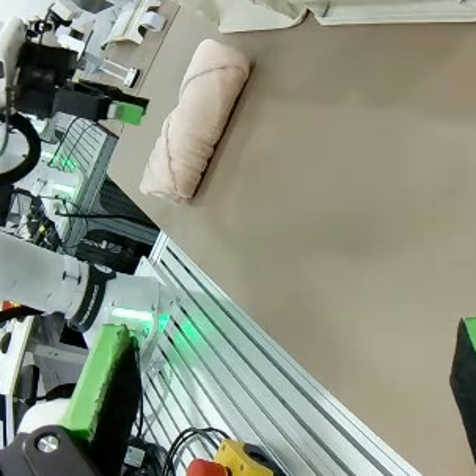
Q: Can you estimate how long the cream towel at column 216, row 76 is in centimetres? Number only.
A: 21
